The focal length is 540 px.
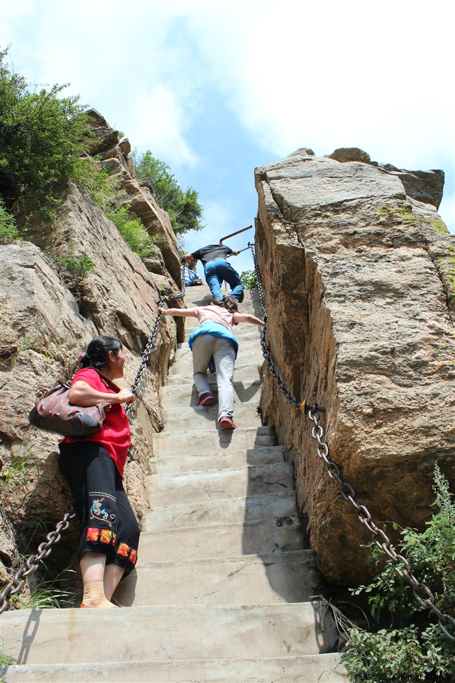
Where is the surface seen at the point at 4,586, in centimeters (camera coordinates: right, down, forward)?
(-125, 137, 301)

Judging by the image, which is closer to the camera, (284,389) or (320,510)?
(320,510)

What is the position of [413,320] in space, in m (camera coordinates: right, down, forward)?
(1.10, -0.12, 3.17)

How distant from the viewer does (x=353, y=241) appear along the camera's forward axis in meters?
3.70

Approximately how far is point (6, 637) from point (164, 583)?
1110 millimetres

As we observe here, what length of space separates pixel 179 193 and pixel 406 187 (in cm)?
1090

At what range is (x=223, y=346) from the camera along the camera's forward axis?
6.68m

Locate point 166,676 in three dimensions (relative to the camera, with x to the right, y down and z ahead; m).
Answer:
(-0.29, 1.57, 2.51)

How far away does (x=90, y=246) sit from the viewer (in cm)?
635

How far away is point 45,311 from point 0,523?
6.07ft

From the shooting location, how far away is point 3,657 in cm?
252

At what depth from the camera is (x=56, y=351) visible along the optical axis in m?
4.43

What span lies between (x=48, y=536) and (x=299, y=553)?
1.64 meters

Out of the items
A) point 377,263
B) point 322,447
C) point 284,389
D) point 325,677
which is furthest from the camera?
point 284,389

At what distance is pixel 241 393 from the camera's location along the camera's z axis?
694 cm

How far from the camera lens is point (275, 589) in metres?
3.50

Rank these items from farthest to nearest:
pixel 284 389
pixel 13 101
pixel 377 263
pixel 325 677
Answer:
1. pixel 13 101
2. pixel 284 389
3. pixel 377 263
4. pixel 325 677

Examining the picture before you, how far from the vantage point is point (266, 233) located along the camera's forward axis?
4988 millimetres

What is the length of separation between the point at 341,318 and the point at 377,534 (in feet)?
4.06

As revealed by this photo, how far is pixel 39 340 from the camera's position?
14.0ft

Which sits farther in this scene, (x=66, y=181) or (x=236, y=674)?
(x=66, y=181)

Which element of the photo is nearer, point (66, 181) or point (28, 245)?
point (28, 245)

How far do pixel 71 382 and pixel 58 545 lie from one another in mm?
1114
